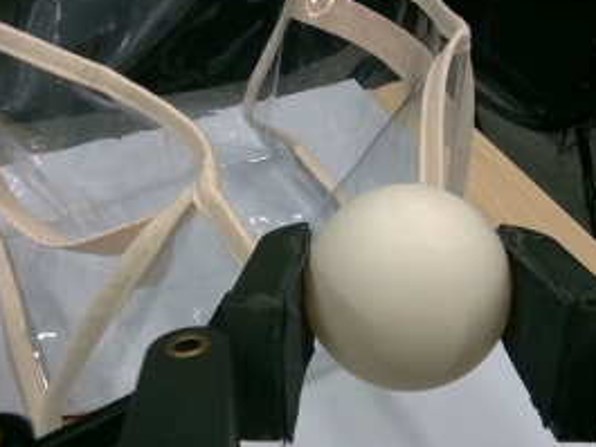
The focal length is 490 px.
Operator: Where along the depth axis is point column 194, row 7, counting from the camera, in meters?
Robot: 0.319 meters
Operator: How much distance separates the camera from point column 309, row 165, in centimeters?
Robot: 43.0 centimeters
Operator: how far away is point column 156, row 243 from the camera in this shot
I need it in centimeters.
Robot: 17.9 centimeters
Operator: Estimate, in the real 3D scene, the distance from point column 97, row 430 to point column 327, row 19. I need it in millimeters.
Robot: 322 millimeters
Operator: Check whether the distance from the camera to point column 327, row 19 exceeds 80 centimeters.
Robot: no
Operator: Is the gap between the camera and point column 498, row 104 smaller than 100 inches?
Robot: yes
